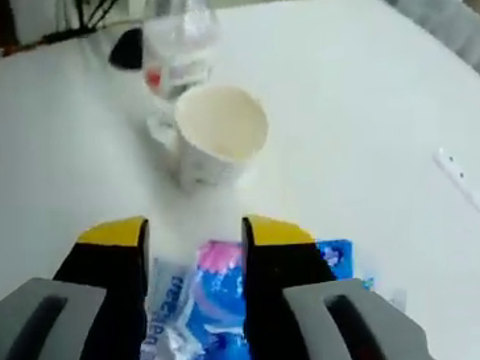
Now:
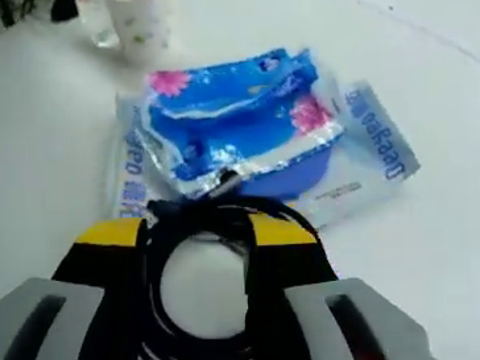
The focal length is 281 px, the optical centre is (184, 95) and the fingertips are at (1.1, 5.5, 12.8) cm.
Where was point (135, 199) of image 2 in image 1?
out of view
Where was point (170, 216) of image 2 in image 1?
out of view
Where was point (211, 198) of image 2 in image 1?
out of view
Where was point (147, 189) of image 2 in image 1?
[155, 358]
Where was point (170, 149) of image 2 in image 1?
[194, 345]
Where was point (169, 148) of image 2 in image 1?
[193, 344]
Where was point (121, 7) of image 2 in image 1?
[194, 152]
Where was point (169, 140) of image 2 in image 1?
[196, 338]
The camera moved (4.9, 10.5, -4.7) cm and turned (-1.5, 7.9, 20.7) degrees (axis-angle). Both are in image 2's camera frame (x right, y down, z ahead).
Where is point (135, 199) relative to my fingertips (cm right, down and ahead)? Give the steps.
Match in image 1: out of view, so can't triangulate
Depth ≈ 16.3 cm
Right of the camera ≈ -3.0 cm
Down from the camera ≈ 6.5 cm
From the fingertips = (right, down, depth) − fingertips = (-3.0, 6.5, 16.3) − (1.1, 5.5, 12.8) = (-4.1, 1.0, 3.5) cm
Between the fingers? no
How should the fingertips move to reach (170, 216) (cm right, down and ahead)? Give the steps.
Match in image 1: out of view, so can't triangulate
Depth ≈ 14.5 cm
Right of the camera ≈ -0.7 cm
Down from the camera ≈ 6.8 cm
From the fingertips = (right, down, depth) − fingertips = (-0.7, 6.8, 14.5) − (1.1, 5.5, 12.8) = (-1.8, 1.3, 1.7) cm
Between the fingers? no
